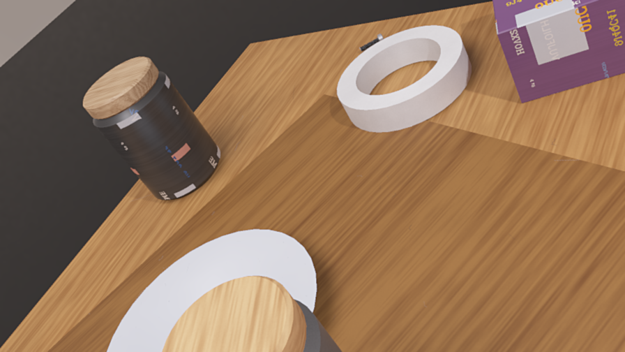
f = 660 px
**Question:** What is the distance between the camera and the jar located at (153, 128)? A rough figure will do.
**Answer:** 22 in.

**Question:** Distance from camera: which is greater, the spot at pixel (238, 344) or the spot at pixel (127, 114)?
**Answer:** The spot at pixel (127, 114).

**Question:** If I'm looking through this camera, how far away is the spot at pixel (305, 295)? A rough figure will do.
**Answer:** 16 in.

